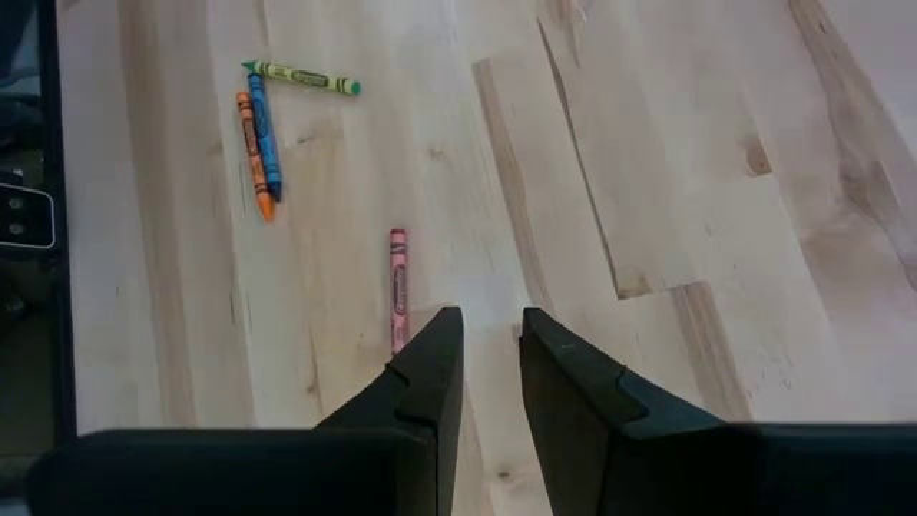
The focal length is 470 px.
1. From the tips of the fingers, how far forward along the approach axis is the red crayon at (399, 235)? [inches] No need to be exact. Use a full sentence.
Counting only the direction the gripper points, the red crayon at (399, 235) is ahead of the jaw tips by 6 inches.
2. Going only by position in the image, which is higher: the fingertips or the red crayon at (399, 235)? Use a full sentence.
The red crayon at (399, 235) is higher in the image.
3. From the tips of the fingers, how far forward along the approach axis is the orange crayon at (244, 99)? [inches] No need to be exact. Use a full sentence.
Counting only the direction the gripper points, the orange crayon at (244, 99) is ahead of the jaw tips by 9 inches.
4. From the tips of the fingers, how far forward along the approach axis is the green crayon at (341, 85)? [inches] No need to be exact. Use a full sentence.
Counting only the direction the gripper points, the green crayon at (341, 85) is ahead of the jaw tips by 8 inches.
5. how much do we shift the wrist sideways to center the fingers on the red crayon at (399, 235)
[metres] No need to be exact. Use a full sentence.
To line the gripper up with the red crayon at (399, 235), it needs to move 0.04 metres to the left.
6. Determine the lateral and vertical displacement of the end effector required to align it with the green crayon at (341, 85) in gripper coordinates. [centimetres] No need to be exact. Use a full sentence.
To center the green crayon at (341, 85) on the tool axis, the gripper moves 8 centimetres to the left and 5 centimetres up.
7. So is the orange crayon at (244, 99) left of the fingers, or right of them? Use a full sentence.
Relative to my fingers, the orange crayon at (244, 99) is on my left.
